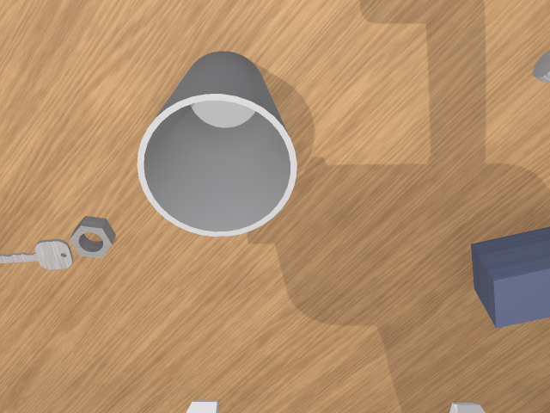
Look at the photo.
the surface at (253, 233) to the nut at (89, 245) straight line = 4.7 inches
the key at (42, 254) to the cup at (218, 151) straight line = 6.6 inches
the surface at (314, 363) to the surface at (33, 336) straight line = 9.3 inches
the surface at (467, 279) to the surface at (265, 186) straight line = 9.0 inches
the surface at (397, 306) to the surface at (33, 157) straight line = 11.7 inches
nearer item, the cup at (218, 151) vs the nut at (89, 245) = the cup
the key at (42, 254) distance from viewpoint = 16.1 inches
